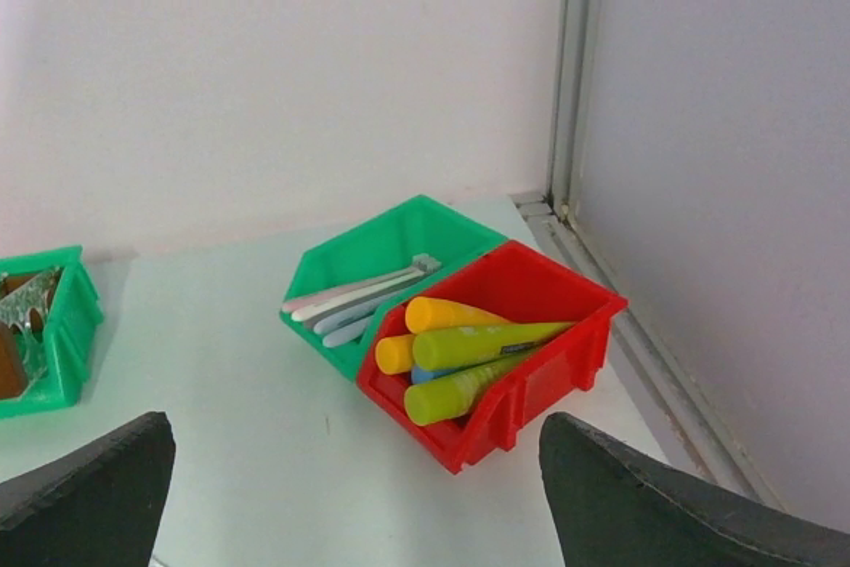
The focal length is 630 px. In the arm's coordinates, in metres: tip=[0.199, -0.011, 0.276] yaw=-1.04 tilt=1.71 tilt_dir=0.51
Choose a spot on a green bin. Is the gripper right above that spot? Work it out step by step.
Green bin: at (316, 262)
Going straight down, the gripper lands: below the picture
Error right in the picture: about -0.070 m
Error up in the picture: about 0.380 m
Picture right, in the arm's axes = (cos(yaw), sin(yaw)) = (cos(-1.04), sin(-1.04)) = (0.506, -0.862)
Picture up, in the arm's axes = (-sin(yaw), cos(yaw)) = (0.862, 0.506)
Move = error right * picture right + error up * picture up = -0.070 * (0.506, -0.862) + 0.380 * (0.862, 0.506) = (0.292, 0.253) m
Goal = tip + move = (0.199, -0.011) + (0.292, 0.253) = (0.491, 0.242) m
Distance to move = sqrt(0.292^2 + 0.253^2) = 0.386 m
Lined up (within 0.02 m)? 0.386 >= 0.02, so no
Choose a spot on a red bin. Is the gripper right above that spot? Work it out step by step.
Red bin: at (555, 311)
Going straight down, the gripper lands: below the picture
Error right in the picture: about 0.127 m
Error up in the picture: about 0.295 m
Picture right, in the arm's axes = (cos(yaw), sin(yaw)) = (cos(-1.04), sin(-1.04)) = (0.506, -0.862)
Picture up, in the arm's axes = (-sin(yaw), cos(yaw)) = (0.862, 0.506)
Move = error right * picture right + error up * picture up = 0.127 * (0.506, -0.862) + 0.295 * (0.862, 0.506) = (0.319, 0.040) m
Goal = tip + move = (0.199, -0.011) + (0.319, 0.040) = (0.518, 0.029) m
Distance to move = sqrt(0.319^2 + 0.040^2) = 0.321 m
Lined up (within 0.02 m)? 0.321 >= 0.02, so no
